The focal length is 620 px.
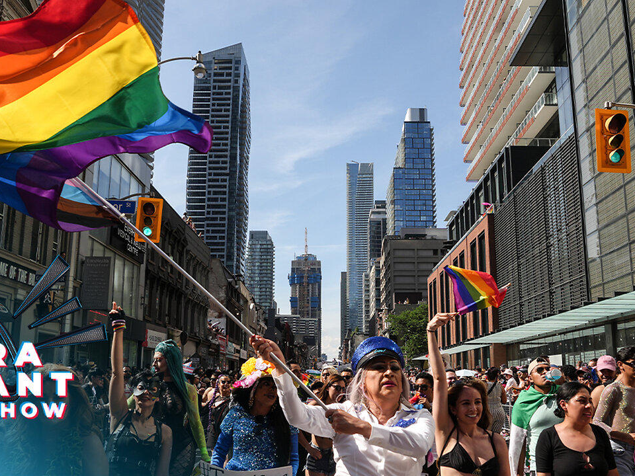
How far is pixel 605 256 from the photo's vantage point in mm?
28719

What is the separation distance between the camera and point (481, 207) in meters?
59.1

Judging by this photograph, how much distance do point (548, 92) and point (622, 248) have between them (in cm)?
2512

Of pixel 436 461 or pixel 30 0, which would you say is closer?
pixel 436 461

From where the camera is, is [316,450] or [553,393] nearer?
[316,450]

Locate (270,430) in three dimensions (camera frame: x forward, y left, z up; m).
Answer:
(5.45, 0.42, -1.70)

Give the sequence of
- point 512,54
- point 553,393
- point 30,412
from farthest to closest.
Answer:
point 512,54
point 553,393
point 30,412

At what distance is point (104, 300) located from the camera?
29.6 metres

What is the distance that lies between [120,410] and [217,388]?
703 centimetres

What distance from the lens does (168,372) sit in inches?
216

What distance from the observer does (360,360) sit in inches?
142

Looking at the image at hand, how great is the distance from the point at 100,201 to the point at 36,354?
2.62 meters

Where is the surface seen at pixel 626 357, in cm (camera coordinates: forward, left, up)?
(716, -351, -136)

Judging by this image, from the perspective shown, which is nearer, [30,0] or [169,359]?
[169,359]

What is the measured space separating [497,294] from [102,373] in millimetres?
9910

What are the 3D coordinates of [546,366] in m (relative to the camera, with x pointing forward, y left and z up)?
(8.48, -3.09, -1.74)

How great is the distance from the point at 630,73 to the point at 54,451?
87.2 ft

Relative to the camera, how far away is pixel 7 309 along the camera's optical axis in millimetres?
19375

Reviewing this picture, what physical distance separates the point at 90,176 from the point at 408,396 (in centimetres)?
2747

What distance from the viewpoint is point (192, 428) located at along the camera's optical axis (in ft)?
18.2

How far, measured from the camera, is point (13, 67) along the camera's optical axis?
5011mm

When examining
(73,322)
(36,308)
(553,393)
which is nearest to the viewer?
(553,393)

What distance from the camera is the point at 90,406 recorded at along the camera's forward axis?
5.82 m
